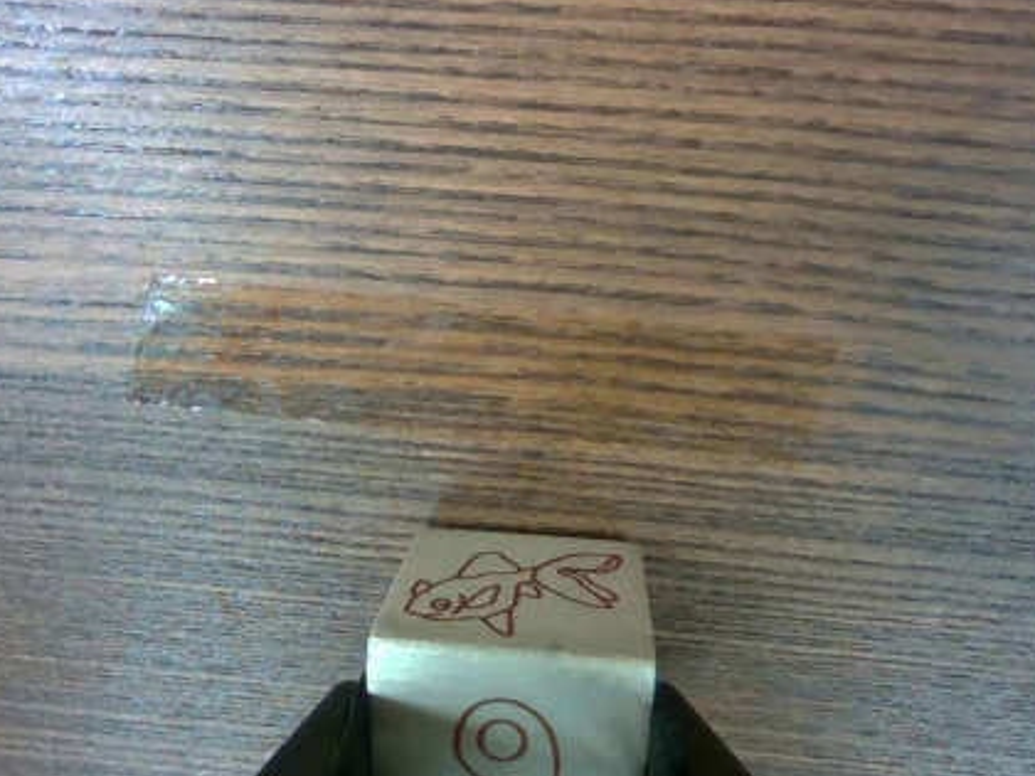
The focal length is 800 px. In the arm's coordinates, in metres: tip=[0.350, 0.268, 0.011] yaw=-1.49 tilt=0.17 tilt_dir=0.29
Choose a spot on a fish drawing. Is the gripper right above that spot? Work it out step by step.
Fish drawing: pixel (481, 594)
Where the gripper would land: (508, 722)
Offset right in the image ~ -0.003 m
Offset up in the image ~ 0.015 m
Image right, in the arm's axes = (cos(yaw), sin(yaw)) = (cos(-1.49), sin(-1.49)) = (0.081, -0.997)
Image up, in the arm's axes = (-sin(yaw), cos(yaw)) = (0.997, 0.081)
Move = offset right * image right + offset up * image up = -0.003 * (0.081, -0.997) + 0.015 * (0.997, 0.081) = (0.015, 0.004) m
Goal = tip + move = (0.350, 0.268) + (0.015, 0.004) = (0.365, 0.272) m
Distance to move = sqrt(0.015**2 + 0.004**2) = 0.016 m
Lined up (within 0.02 m)? 0.016 < 0.02, so yes
